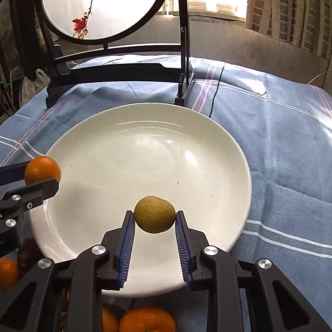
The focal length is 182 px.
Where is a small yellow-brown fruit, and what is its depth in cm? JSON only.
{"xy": [155, 213], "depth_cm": 11.0}
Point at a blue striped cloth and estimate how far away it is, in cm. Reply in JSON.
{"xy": [301, 161], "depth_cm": 21.3}
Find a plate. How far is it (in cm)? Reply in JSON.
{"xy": [142, 146], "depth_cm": 24.9}
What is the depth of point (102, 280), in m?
0.063
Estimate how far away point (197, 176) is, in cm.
21.0
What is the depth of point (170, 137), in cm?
25.1
